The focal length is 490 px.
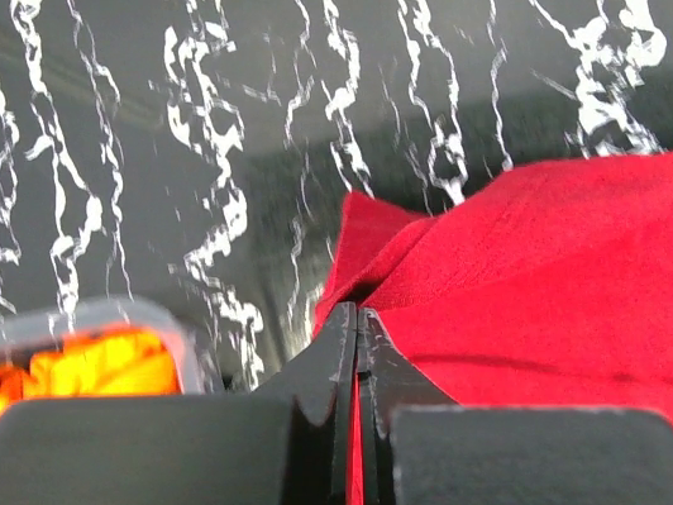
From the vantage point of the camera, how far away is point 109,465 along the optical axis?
3.2cm

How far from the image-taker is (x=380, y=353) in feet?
0.341

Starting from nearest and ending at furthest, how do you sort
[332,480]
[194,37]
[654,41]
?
1. [332,480]
2. [654,41]
3. [194,37]

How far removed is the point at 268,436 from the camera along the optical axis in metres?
0.035

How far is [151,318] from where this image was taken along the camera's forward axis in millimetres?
263

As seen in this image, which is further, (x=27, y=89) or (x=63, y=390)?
(x=27, y=89)

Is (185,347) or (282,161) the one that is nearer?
(185,347)

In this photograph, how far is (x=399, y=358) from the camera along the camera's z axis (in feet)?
0.334

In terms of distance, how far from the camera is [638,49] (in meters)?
0.298

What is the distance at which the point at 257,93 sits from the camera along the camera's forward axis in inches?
13.45

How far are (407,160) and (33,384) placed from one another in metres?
0.282

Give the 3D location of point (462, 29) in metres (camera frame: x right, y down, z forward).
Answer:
(0.082, -0.145, 0.317)

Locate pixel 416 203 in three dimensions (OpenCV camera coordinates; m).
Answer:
(0.053, -0.032, 0.324)

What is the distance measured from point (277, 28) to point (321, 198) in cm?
12.0

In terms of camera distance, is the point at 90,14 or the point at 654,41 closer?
the point at 654,41

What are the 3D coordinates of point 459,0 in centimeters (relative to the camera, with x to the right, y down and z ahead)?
(8.0, -16.4, 31.7)

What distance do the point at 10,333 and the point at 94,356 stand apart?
55 mm

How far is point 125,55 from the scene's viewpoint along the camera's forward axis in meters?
0.358

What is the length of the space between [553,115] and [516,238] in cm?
9.9

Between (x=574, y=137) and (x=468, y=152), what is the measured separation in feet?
0.221

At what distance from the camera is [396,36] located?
0.325 meters

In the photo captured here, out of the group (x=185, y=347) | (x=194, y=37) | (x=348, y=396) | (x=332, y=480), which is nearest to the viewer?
(x=332, y=480)

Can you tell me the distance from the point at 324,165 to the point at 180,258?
0.397 feet
